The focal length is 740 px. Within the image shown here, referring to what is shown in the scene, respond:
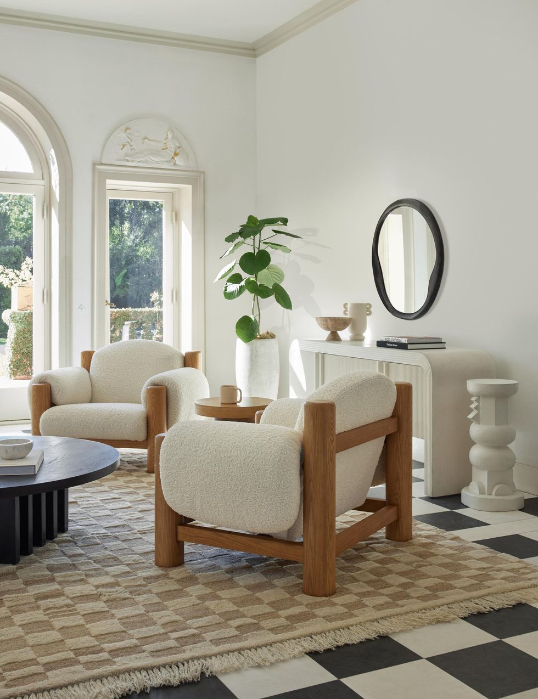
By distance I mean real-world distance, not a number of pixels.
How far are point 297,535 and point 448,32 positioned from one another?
3.27 meters

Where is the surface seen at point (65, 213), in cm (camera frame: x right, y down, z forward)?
(-167, -112, 605)

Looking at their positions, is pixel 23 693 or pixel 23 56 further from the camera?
pixel 23 56

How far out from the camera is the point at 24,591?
245 cm

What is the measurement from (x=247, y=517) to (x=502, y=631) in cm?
85

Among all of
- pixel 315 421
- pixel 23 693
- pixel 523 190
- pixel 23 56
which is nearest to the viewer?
pixel 23 693

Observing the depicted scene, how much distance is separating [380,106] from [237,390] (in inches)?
86.8

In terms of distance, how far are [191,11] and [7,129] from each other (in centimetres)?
179

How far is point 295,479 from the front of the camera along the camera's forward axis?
2357 mm

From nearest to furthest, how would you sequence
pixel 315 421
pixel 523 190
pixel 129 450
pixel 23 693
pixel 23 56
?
pixel 23 693, pixel 315 421, pixel 523 190, pixel 129 450, pixel 23 56

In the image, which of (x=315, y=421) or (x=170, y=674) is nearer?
(x=170, y=674)

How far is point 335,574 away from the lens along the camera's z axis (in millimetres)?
2529

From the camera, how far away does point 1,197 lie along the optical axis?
20.0 feet

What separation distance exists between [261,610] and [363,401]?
2.62ft

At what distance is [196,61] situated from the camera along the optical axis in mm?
6473

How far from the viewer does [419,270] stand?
15.1 ft

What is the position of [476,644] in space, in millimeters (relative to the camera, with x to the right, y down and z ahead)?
(593, 842, 2104)

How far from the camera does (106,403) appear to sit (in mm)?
4461

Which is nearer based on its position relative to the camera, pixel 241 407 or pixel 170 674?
pixel 170 674

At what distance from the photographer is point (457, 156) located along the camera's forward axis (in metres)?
4.29

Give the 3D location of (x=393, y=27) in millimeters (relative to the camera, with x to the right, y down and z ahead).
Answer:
(820, -2124, 4859)

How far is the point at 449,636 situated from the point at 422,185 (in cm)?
310

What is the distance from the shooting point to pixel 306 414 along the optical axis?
2.38 metres
